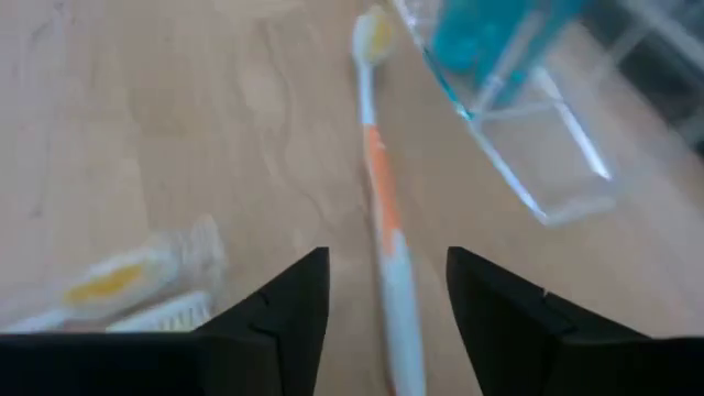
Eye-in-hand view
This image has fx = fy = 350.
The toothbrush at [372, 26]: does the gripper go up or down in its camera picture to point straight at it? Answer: Go up to aim at the toothbrush at [372, 26].
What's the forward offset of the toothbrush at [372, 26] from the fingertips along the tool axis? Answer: Estimated 109 millimeters.
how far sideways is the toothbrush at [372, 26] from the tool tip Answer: About 1 millimeter to the left, I think.
